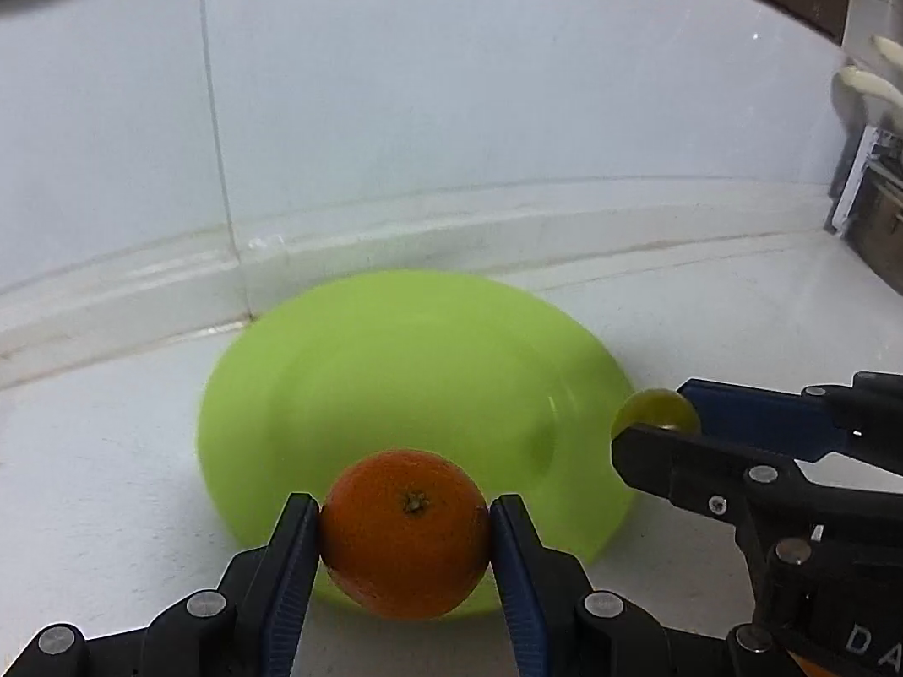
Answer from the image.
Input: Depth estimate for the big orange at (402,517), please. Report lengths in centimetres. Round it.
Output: Its depth is about 10 cm.
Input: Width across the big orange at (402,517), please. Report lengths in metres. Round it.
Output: 0.04 m or so.
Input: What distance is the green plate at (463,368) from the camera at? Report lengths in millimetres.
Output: Its depth is about 287 mm.
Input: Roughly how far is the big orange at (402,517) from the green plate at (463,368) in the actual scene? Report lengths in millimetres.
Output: Approximately 193 mm.
